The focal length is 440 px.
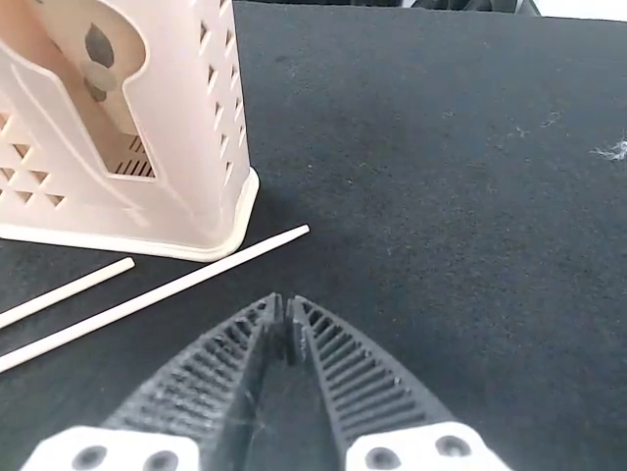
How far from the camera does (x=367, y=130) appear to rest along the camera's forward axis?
0.884ft

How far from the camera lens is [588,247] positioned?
21.9cm

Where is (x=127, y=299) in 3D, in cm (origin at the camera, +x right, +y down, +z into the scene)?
(-8.4, 3.3, 20.9)

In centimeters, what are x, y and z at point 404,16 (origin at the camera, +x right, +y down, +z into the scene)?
(7.4, -16.3, 34.1)

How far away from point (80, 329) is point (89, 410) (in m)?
0.04

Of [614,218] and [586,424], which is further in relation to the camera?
[614,218]

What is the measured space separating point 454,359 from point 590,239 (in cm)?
9.8

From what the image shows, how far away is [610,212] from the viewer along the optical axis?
0.23 m

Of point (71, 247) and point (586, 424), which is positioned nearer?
point (586, 424)

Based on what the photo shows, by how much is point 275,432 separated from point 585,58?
31.5cm

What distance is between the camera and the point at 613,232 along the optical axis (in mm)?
224

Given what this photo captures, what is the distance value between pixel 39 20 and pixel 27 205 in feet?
0.34

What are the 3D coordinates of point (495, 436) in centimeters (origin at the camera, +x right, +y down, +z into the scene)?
(7.2, 8.0, 17.2)

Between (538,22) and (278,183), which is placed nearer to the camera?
(278,183)

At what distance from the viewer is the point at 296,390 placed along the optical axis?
0.18 meters

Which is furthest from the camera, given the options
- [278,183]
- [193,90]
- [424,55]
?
[424,55]

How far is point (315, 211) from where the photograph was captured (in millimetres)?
235

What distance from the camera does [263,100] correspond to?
0.29 meters

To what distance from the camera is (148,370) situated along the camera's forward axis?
0.622 ft

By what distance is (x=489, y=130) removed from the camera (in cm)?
26.7

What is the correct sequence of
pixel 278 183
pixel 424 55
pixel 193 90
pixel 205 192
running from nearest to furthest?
pixel 193 90 → pixel 205 192 → pixel 278 183 → pixel 424 55

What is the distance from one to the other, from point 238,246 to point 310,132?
0.09 meters

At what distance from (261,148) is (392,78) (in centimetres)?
10.6
